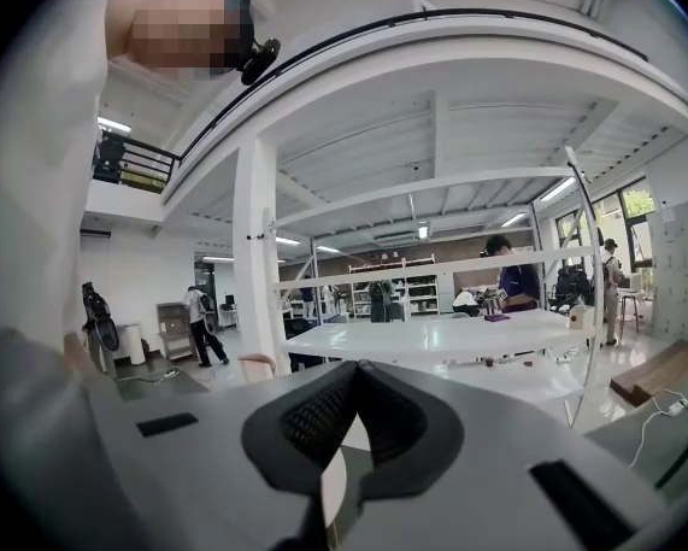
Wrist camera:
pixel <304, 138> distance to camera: 5 ft
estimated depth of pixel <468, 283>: 16 ft
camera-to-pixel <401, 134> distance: 5 ft
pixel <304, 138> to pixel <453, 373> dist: 8 ft
